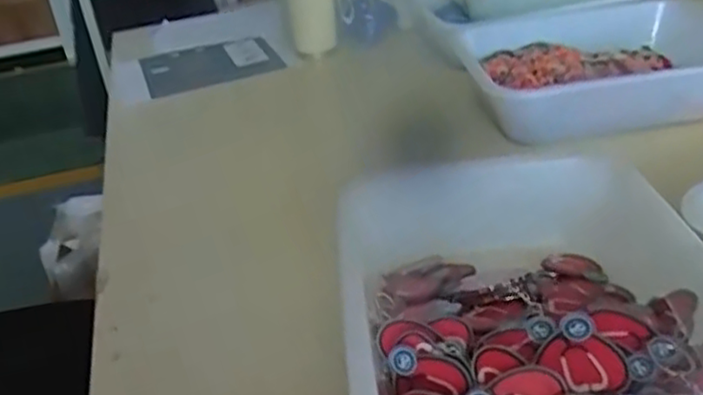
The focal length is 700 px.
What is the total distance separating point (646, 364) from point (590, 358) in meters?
0.030

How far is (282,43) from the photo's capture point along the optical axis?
1183 millimetres

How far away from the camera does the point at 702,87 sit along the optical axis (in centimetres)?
76.9

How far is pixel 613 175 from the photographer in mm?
598

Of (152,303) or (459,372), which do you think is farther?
(152,303)

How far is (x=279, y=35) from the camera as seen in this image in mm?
1191

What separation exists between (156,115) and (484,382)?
0.793m

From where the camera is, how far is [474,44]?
0.925 metres

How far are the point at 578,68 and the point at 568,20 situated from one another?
0.141 metres

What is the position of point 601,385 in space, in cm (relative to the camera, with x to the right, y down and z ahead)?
(14.0, 10.6, 39.6)

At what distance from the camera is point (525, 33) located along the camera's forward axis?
3.069ft

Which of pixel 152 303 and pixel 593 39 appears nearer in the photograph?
pixel 152 303

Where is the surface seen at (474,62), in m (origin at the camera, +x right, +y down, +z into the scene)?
(0.163, -0.181, 0.941)

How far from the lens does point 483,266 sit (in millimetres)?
624

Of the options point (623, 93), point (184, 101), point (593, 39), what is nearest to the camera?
point (623, 93)

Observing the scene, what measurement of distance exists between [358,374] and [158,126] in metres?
0.774

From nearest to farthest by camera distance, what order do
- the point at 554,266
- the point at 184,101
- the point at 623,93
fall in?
the point at 554,266
the point at 623,93
the point at 184,101

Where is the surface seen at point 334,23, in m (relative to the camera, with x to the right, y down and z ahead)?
(-0.027, -0.273, 1.099)

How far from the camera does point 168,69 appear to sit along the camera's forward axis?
115.5 cm

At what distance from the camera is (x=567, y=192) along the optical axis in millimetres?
609

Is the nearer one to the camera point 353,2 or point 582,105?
point 582,105

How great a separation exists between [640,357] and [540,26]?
2.036ft

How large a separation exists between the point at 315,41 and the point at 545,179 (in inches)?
23.43
